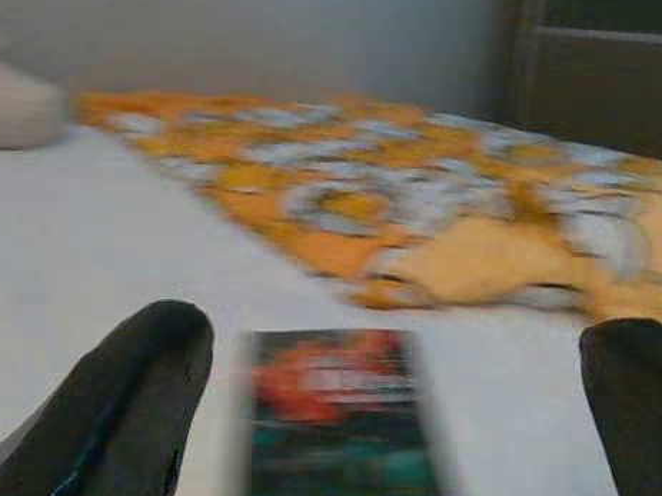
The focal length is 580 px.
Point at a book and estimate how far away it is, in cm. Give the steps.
Pixel: (345, 460)
Edge pixels: (250, 431), (436, 435)
Span in pixels = sqrt((436 - 250)^2 + (435 - 431)^2) = 186 px
Physical span: about 13.1 cm
Distance = focal length * physical span / span in pixels = 580 * 13.1 / 186 = 40.8 cm
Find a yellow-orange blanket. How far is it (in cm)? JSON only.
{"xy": [418, 206], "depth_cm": 78.6}
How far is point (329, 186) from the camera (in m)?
0.850
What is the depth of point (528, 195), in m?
0.670
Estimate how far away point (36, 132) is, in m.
0.971
